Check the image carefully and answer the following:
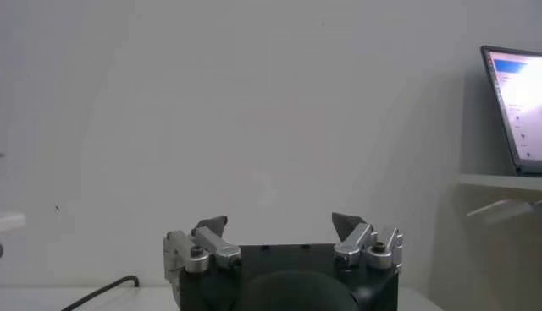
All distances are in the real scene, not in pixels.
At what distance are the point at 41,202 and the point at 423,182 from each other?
681mm

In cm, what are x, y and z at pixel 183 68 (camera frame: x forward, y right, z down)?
(48.0, -15.6, -15.6)

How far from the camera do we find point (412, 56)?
1.801ft

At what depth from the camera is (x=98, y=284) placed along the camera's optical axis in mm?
467

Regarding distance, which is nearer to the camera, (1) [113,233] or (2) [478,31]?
(1) [113,233]

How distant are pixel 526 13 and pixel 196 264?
0.818 m

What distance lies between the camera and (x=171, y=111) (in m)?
0.478

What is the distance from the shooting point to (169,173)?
0.480 meters

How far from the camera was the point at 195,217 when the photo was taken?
48.8cm

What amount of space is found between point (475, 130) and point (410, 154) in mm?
157

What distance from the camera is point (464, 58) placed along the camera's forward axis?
57.1 centimetres

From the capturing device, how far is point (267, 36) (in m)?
0.500

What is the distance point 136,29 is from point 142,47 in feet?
0.105

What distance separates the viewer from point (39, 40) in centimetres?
44.6

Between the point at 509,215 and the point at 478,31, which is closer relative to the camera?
the point at 509,215

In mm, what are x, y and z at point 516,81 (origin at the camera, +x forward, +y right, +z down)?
(540, 469, -150)

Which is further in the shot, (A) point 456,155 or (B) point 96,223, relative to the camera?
(A) point 456,155

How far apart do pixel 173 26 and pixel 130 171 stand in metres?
0.257

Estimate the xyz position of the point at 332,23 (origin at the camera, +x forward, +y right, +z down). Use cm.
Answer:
(51.8, 10.8, -25.2)

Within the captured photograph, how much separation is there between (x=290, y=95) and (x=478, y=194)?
436 millimetres

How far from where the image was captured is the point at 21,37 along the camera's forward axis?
442 mm
